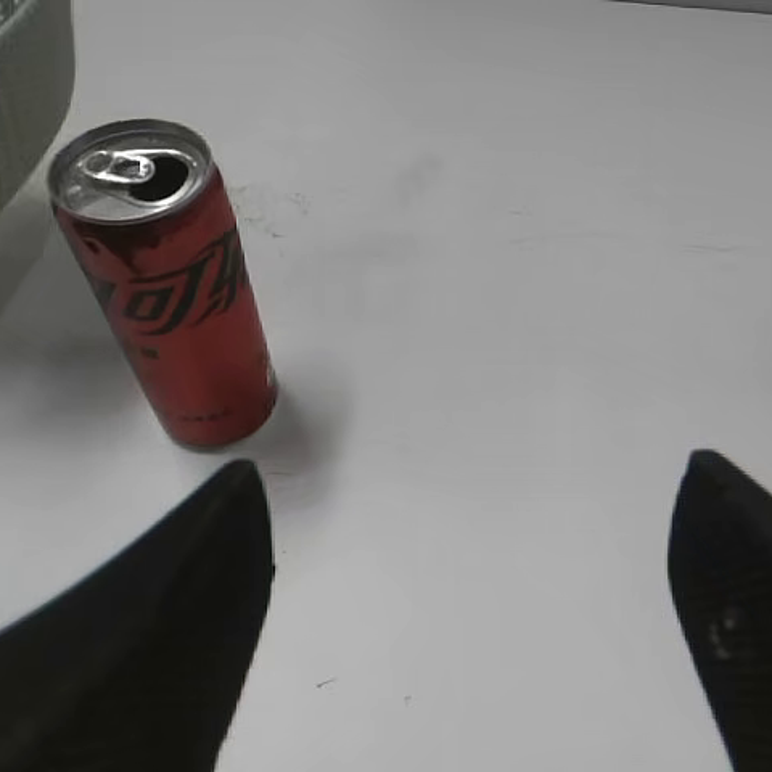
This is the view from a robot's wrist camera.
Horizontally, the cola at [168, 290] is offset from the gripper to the left.
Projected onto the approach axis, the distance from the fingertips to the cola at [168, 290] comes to 16.8 centimetres.
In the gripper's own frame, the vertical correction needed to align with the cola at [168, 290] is 2.1 centimetres down.
